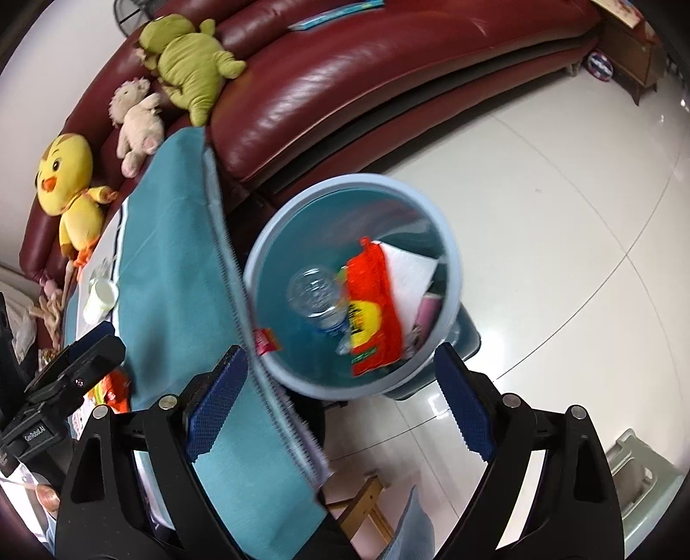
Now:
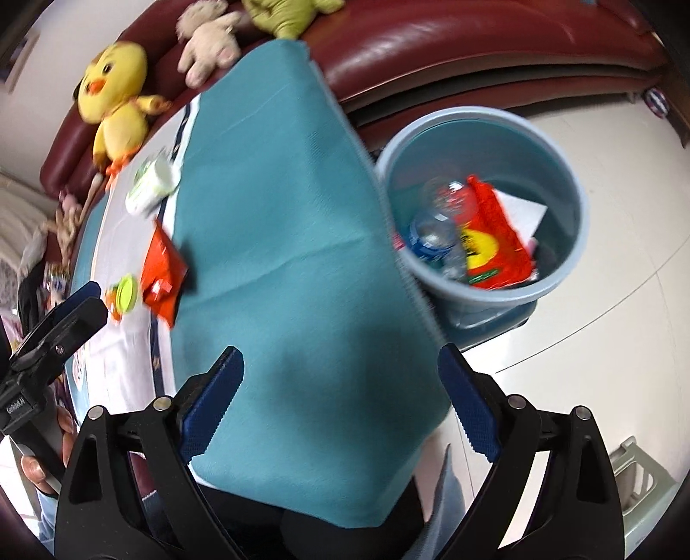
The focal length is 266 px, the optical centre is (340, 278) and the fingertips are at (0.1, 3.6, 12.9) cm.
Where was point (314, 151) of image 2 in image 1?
[181, 283]
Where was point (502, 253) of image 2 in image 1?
[383, 328]
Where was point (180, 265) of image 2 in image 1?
[121, 379]
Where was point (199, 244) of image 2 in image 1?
[133, 359]
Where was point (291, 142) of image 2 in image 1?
[170, 271]
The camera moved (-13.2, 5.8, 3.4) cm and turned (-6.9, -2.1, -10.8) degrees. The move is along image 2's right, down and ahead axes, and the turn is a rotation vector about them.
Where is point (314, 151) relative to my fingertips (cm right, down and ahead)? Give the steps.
Same point in image 1: (181, 283)
Lens distortion: too large to triangulate
Depth by eye ~ 21.4 cm
Right of the camera ~ -2.3 cm
Down from the camera ~ -11.1 cm
From the fingertips = (right, down, depth) - fingertips = (-2.3, -11.1, 21.4) - (0.1, 3.6, 12.9) = (-2.4, -14.7, 8.5) cm
Would closing now pinch that exact spot? no
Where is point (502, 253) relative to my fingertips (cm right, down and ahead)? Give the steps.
Same point in image 1: (383, 328)
Lens distortion: too large to triangulate
Depth by eye ~ 25.7 cm
Right of the camera ~ 18.1 cm
Down from the camera ~ -2.7 cm
From the fingertips = (right, down, depth) - fingertips = (18.1, -2.7, 25.7) - (0.1, 3.6, 12.9) = (18.0, -6.3, 12.8) cm
Would closing now pinch that exact spot? no
